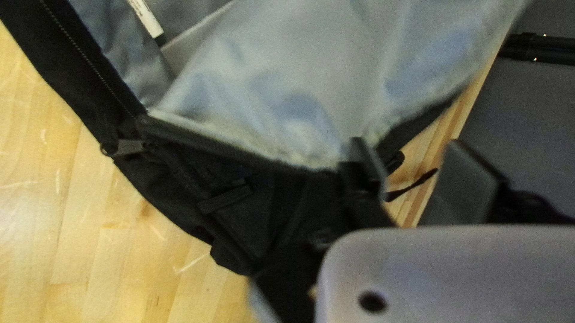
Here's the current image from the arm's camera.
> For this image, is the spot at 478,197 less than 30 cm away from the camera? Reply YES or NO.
YES.
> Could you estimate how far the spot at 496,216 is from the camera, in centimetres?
12.2
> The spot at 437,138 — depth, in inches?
19.6
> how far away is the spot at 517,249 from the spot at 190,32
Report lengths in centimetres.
22.9
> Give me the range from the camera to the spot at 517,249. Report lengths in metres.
0.080
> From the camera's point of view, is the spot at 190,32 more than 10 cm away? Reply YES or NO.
YES.
